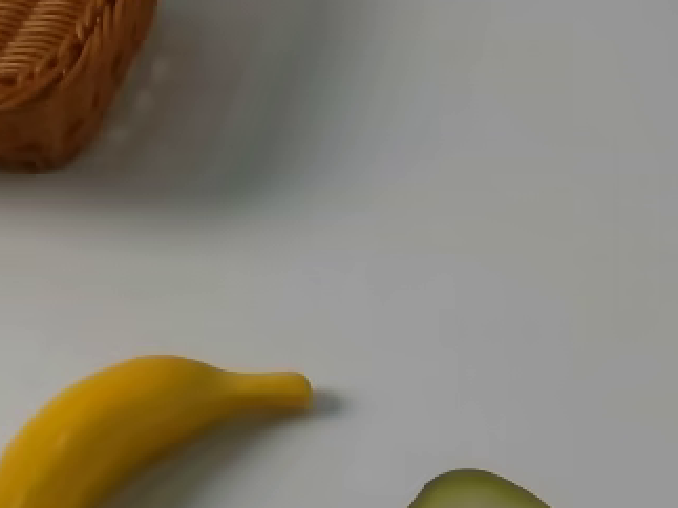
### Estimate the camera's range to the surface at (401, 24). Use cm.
60.0 centimetres.

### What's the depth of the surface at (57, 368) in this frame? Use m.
0.473 metres.

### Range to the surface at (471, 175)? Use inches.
20.8 inches.

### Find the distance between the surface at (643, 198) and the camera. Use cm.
51.3 centimetres.

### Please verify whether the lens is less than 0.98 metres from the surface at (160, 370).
Yes.

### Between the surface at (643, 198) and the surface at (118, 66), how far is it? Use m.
0.231 metres.

